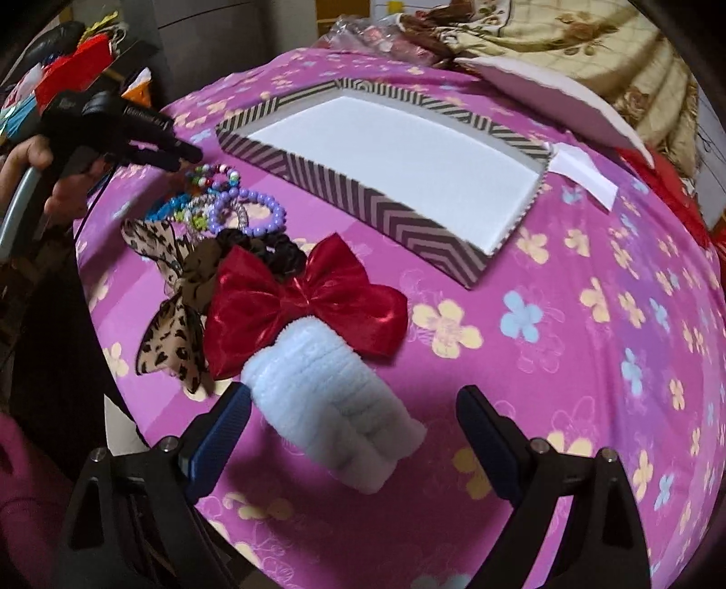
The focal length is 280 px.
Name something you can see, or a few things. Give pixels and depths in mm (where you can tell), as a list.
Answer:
- striped box (363, 199): 183 mm
- fluffy white band (331, 399)
- white paper slip (580, 174)
- white scalloped lid (553, 99)
- red bow (313, 298): 146 mm
- black scrunchie (272, 249)

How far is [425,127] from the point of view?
288 mm

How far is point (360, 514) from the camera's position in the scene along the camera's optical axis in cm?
11.4

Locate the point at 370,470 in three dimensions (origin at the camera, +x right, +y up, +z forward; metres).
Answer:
(0.008, -0.065, 0.100)

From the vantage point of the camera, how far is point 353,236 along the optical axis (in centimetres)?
20.0

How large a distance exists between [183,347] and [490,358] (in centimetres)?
17.5

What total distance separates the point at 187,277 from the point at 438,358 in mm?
163

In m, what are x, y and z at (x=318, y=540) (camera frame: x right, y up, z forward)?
(-0.017, -0.120, 0.107)

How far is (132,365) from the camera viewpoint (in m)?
0.154

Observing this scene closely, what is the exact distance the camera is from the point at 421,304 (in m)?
0.171

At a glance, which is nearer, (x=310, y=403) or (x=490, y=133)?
(x=310, y=403)

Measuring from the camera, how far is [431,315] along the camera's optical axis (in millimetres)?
167

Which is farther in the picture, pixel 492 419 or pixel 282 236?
pixel 282 236

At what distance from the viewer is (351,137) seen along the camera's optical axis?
27.5cm

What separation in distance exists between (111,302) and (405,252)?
0.254 meters

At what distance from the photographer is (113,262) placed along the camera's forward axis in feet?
0.667

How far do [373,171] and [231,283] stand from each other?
0.577 feet

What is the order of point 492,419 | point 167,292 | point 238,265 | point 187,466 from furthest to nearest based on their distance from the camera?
point 167,292
point 238,265
point 492,419
point 187,466
